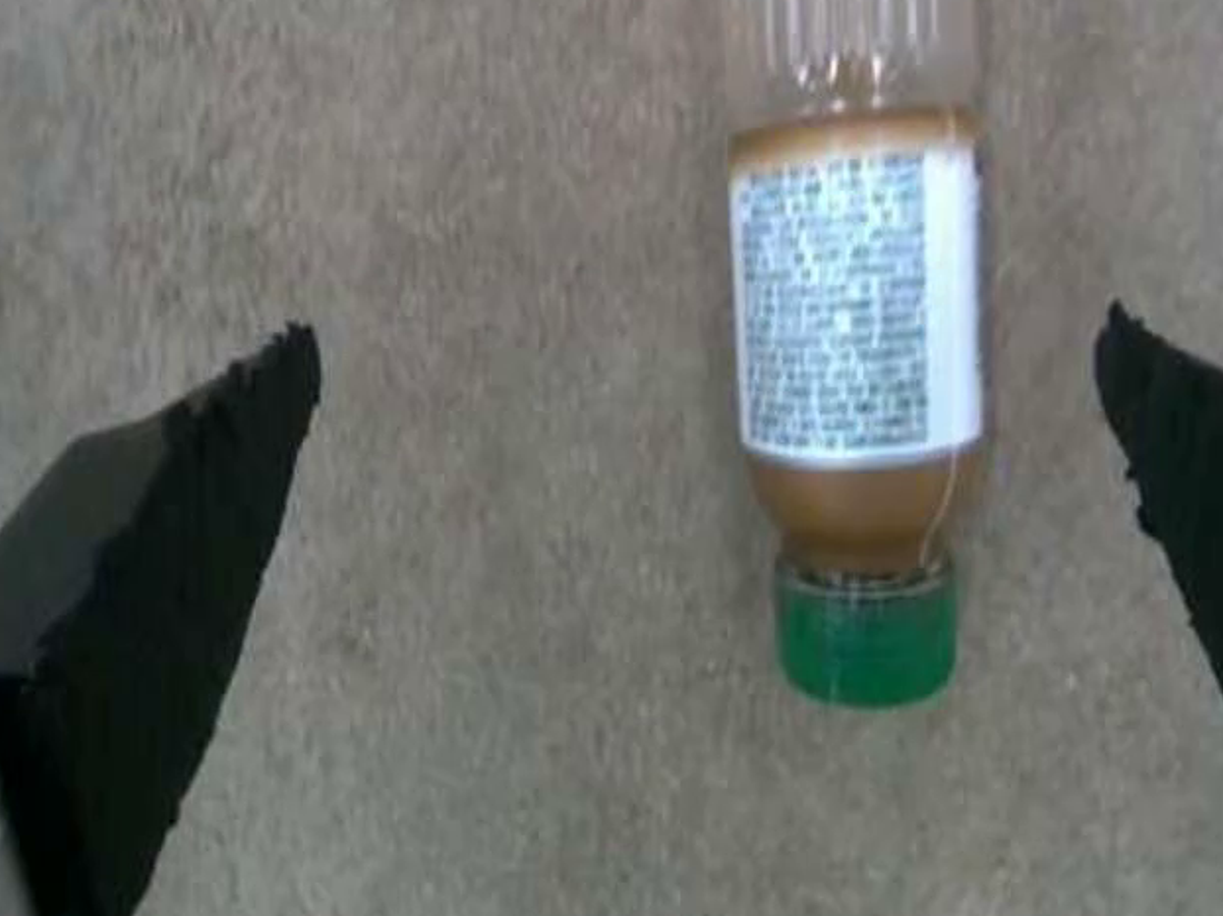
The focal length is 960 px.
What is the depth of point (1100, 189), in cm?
22.2
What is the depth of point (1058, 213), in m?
0.225
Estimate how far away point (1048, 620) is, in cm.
23.4
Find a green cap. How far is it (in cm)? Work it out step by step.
Pixel: (860, 641)
Edges: (778, 632), (955, 637)
Size in pixels = sqrt((955 - 778)^2 + (637 - 632)^2) = 177 px
Physical size: about 3.8 cm
Depth = focal length * physical size / size in pixels = 960 * 3.8 / 177 = 20.6 cm
